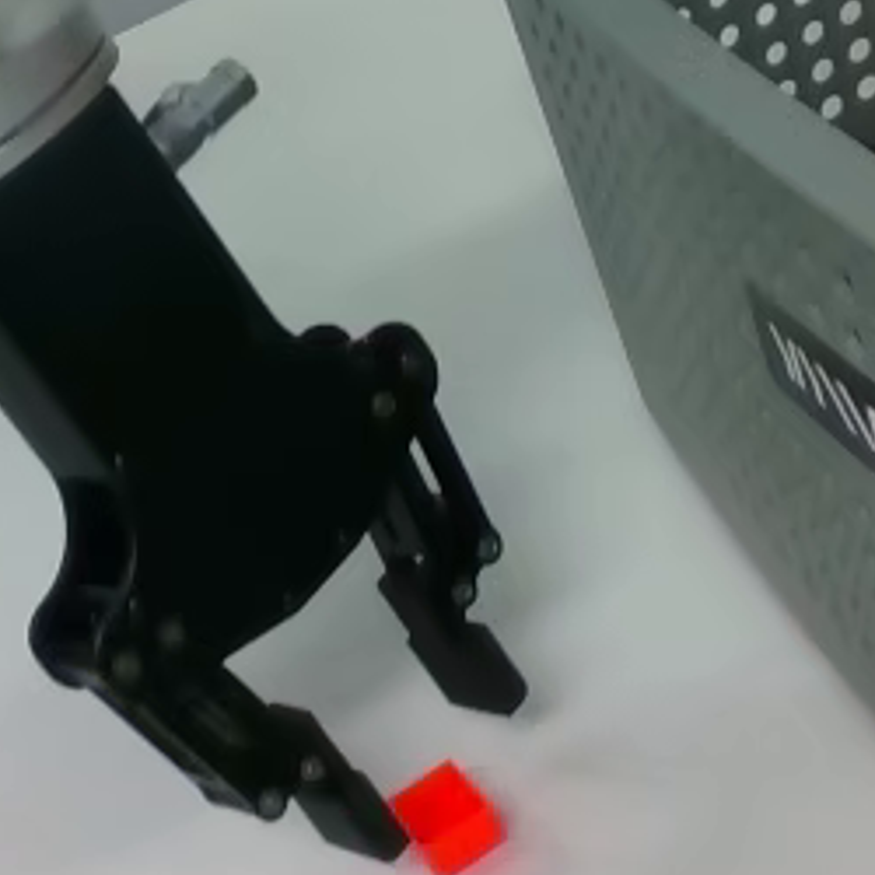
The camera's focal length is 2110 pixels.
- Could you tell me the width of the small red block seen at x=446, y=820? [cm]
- 1.8 cm
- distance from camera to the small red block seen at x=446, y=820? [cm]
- 40.0 cm
